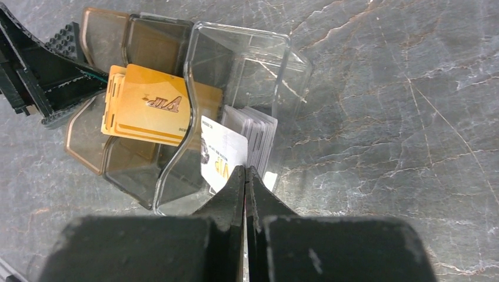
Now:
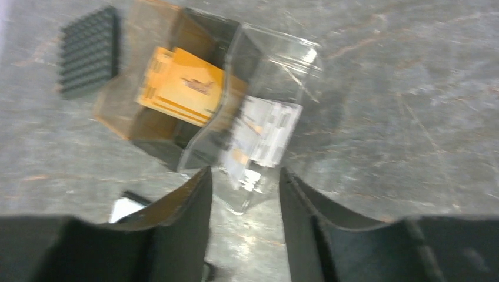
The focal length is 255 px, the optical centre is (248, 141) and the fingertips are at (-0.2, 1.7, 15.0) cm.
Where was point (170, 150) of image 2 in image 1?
[152, 177]
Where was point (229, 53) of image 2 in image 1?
[188, 60]
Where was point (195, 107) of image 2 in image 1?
[164, 129]
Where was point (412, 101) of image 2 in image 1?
[429, 88]
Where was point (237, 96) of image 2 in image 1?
[212, 107]
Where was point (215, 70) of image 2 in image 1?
[180, 82]
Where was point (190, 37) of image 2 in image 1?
[153, 44]
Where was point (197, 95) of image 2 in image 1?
[164, 114]
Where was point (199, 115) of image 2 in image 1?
[171, 136]
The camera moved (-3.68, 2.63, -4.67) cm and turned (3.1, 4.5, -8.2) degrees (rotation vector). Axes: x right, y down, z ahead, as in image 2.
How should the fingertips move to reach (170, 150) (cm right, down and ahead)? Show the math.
Match in image 1: (152, 177)
Lens distortion: small
Corrected for the turn = (152, 177) rotated by (-3.1, -4.5, 8.2) degrees = (122, 176)
Disparity in x = 122 - 170 = -48 px
Pixels from centre = 122 - 248 = -126 px
Depth = (focal length * move right - pixels from centre * move ahead) / disparity = (255 * (-3.68) - (-126) * (-4.67)) / (-48) = (-938.4 - 588.42) / (-48) = -1526.82 / (-48) = 31.8 cm
Right of the camera = (x - centre x) * depth / focal length = (170 - 248) * 31.8 / 255 = -9.7 cm
Down from the camera = (y - centre y) * depth / focal length = (150 - 141) * 31.8 / 255 = 1.1 cm
Offset = (right, down, depth) - fingertips = (-9.7, 1.1, 31.8) - (-0.2, 1.7, 15.0) = (-9.5, -0.6, 16.8) cm
Between the fingers? no
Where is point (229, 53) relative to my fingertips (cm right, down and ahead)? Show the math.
Match in image 1: (188, 60)
Lens distortion: small
Corrected for the turn = (188, 60) rotated by (-3.1, -4.5, 8.2) degrees = (179, 64)
Disparity in x = 179 - 229 = -50 px
Pixels from centre = 179 - 248 = -69 px
Depth = (focal length * move right - pixels from centre * move ahead) / disparity = (255 * (-3.68) - (-69) * (-4.67)) / (-50) = (-938.4 - 322.23) / (-50) = -1260.63 / (-50) = 25.2 cm
Right of the camera = (x - centre x) * depth / focal length = (229 - 248) * 25.2 / 255 = -1.9 cm
Down from the camera = (y - centre y) * depth / focal length = (53 - 141) * 25.2 / 255 = -8.7 cm
Offset = (right, down, depth) - fingertips = (-1.9, -8.7, 25.2) - (-0.2, 1.7, 15.0) = (-1.7, -10.4, 10.2) cm
Between the fingers? no
